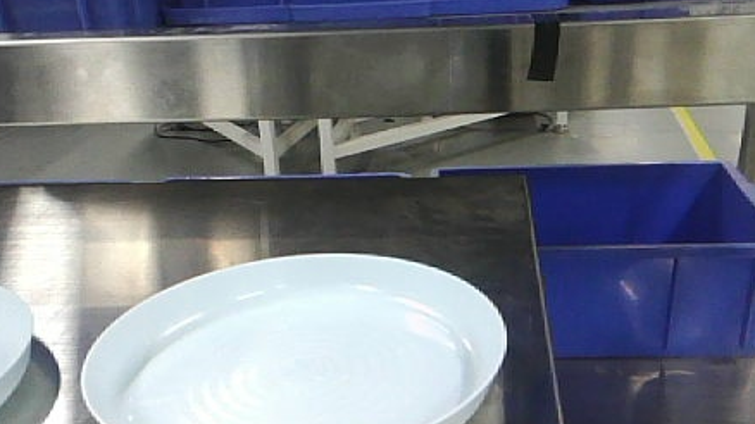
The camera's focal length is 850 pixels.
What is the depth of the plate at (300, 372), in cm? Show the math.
Real span ~ 17.5 cm
Opposite edges: (84, 394), (504, 352)
Span in the image = sqrt((504 - 84)**2 + (394 - 352)**2) = 422 px
Depth = focal length * real span / span in the image = 850 * 17.5 / 422 = 35.2 cm
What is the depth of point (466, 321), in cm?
40.5
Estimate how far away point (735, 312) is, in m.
1.140
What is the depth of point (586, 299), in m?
1.156
